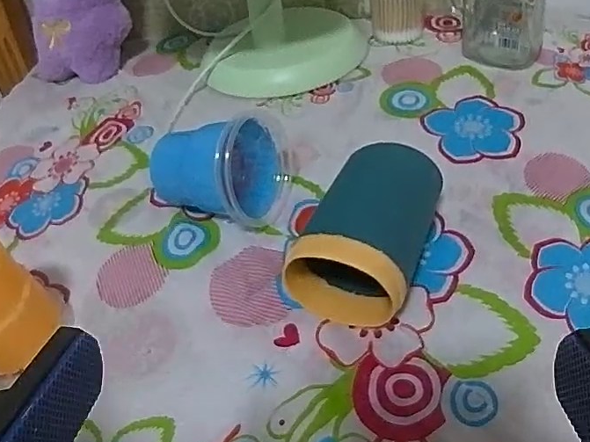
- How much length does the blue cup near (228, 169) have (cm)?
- 10.1 cm
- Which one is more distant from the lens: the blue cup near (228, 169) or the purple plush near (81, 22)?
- the purple plush
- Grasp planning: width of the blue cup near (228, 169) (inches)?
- 2.5 in
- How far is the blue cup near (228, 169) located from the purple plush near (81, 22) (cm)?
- 34.5 cm
